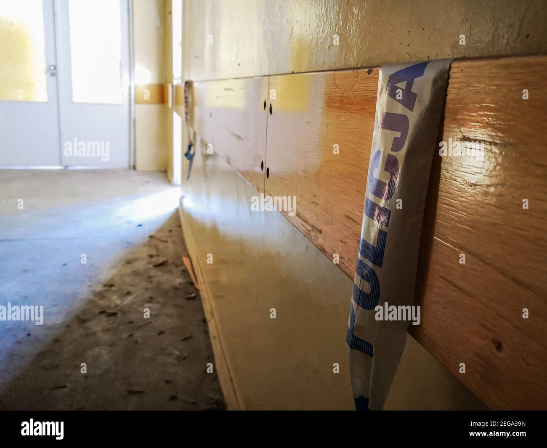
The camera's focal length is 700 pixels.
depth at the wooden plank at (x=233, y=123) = 132.7 centimeters
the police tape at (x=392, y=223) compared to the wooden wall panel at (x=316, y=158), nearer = the police tape
